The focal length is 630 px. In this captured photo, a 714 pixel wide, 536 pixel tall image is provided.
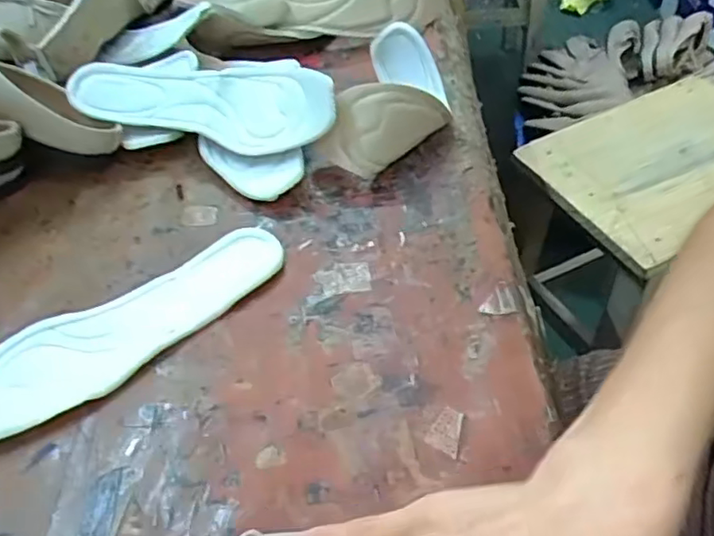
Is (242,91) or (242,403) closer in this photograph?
(242,403)

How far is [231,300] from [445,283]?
14.7 centimetres

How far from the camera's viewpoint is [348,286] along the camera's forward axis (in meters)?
0.441

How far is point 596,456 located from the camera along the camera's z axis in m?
0.244

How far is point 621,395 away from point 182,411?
249mm

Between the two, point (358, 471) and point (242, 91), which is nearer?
point (358, 471)

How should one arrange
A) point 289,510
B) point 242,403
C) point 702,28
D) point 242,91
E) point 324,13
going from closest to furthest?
point 289,510 < point 242,403 < point 242,91 < point 324,13 < point 702,28

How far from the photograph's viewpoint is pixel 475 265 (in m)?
0.439

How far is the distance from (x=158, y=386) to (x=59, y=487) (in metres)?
0.077

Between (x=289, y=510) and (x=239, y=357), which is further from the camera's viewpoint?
(x=239, y=357)

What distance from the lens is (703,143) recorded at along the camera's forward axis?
2.682 feet

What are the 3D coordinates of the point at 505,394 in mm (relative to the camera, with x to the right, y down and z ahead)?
(88, 75, 375)

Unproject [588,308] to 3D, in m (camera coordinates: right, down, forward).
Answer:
(0.400, 0.071, 1.091)

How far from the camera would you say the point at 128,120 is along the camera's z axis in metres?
0.540

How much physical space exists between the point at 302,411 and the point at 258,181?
204 millimetres

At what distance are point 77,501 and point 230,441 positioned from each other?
8.8cm

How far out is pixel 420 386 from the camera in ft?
1.267

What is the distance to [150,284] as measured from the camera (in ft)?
1.427

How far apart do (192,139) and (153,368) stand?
0.703 ft

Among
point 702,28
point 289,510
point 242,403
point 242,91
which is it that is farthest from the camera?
point 702,28

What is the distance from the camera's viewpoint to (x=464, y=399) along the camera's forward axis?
37.6cm

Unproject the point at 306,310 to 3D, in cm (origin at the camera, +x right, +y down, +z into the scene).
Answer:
(-3.4, 2.9, 42.6)

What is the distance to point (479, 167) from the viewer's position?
0.512 metres
